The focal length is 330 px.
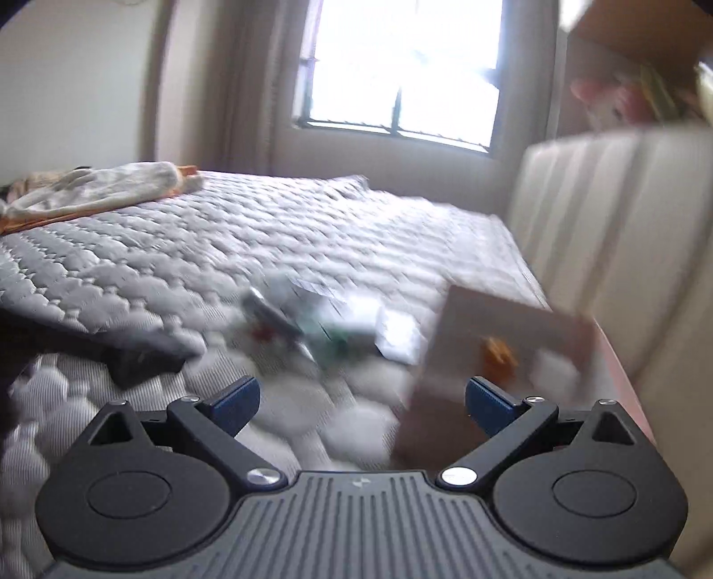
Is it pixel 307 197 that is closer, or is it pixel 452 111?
pixel 307 197

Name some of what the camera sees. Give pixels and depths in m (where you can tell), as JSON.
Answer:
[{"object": "window", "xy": [400, 66]}, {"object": "pink box", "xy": [503, 351], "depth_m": 0.313}]

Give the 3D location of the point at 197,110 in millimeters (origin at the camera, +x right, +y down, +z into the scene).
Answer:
(-1177, -1356, 1885)

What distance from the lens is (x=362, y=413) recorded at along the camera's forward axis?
0.267 metres

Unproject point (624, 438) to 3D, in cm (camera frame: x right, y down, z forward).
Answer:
(6.8, 3.6, 6.1)

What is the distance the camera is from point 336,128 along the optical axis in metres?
2.116

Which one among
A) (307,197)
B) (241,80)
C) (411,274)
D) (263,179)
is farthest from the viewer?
(241,80)

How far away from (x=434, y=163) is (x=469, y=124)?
0.368 m

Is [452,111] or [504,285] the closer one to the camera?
[504,285]

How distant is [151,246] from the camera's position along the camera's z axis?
532mm

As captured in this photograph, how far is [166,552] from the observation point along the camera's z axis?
32mm

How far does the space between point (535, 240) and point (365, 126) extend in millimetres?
1784

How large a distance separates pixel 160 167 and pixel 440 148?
168.6 cm

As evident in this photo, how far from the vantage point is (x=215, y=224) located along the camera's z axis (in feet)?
2.196

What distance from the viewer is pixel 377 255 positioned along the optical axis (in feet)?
2.063

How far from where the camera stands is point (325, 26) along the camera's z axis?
1.840 meters

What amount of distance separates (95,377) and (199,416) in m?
0.266

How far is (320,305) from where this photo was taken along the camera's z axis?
1.219ft
